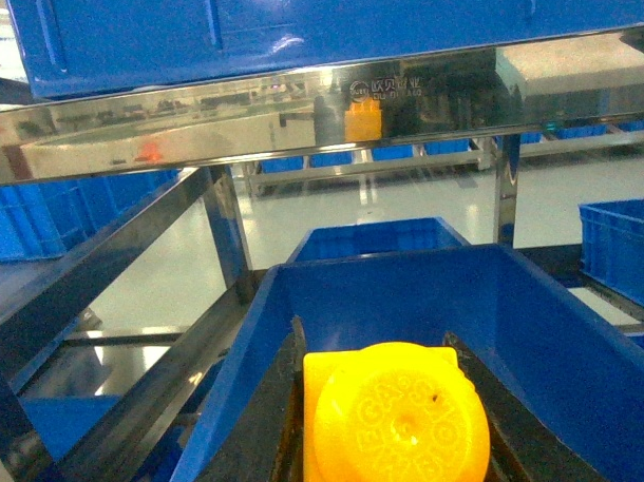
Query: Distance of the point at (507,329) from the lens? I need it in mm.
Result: Approximately 585 mm
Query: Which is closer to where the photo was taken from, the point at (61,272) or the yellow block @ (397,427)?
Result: The yellow block @ (397,427)
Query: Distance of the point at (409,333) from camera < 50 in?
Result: Yes
